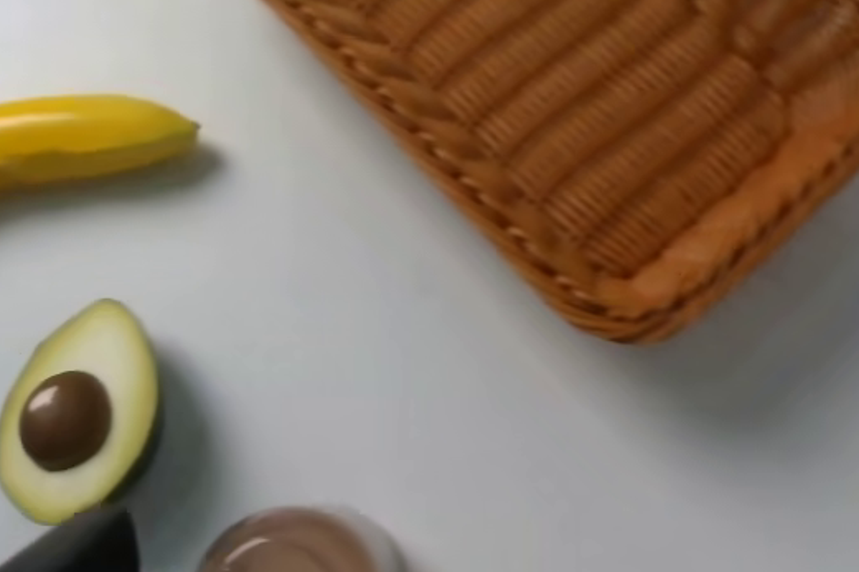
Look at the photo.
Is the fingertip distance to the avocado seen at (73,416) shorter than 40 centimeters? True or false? true
